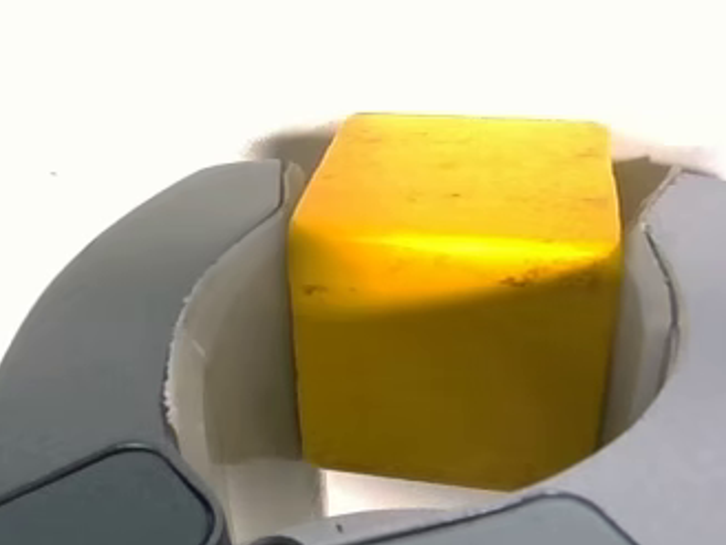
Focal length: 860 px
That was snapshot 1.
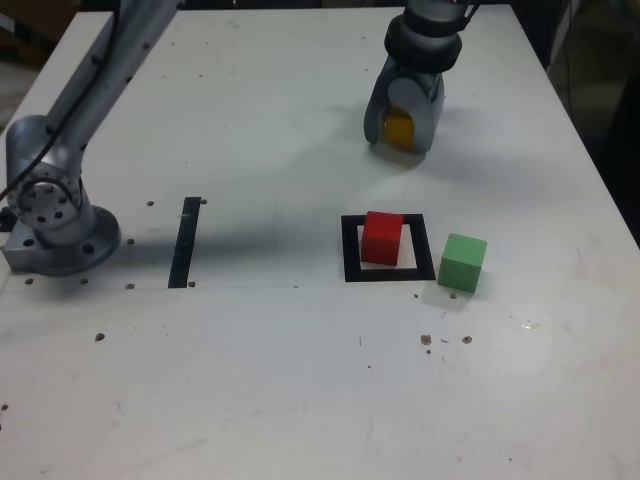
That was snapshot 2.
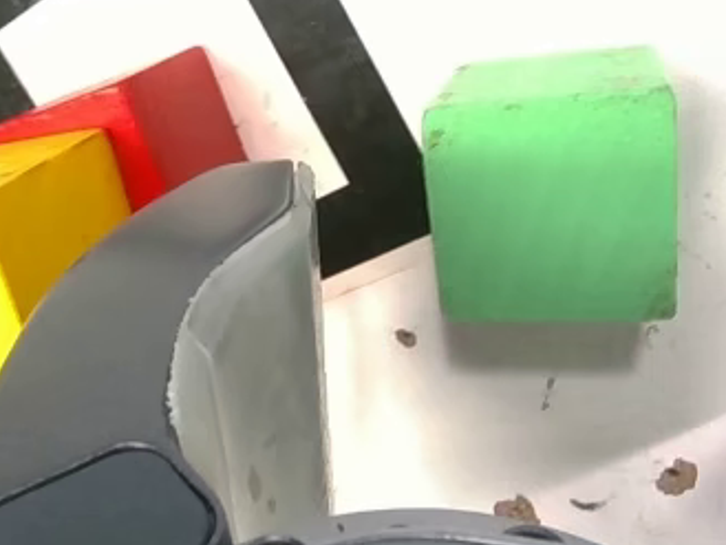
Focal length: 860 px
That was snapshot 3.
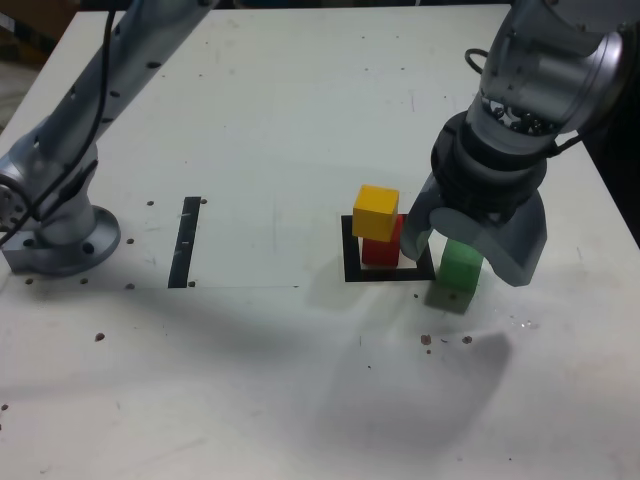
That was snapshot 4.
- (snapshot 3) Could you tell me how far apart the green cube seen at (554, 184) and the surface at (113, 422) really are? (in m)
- 0.087 metres or so.
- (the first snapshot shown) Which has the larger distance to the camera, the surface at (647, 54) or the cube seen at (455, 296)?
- Probably the surface at (647, 54).
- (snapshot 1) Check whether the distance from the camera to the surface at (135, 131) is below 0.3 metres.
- yes
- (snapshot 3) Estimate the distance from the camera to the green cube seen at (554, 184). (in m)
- Looks like 0.140 metres.
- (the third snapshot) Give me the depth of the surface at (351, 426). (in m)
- 0.219 metres.
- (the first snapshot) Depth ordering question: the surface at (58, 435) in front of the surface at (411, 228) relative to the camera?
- yes
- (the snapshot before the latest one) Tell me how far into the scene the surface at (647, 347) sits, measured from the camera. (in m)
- It's 0.193 metres away.
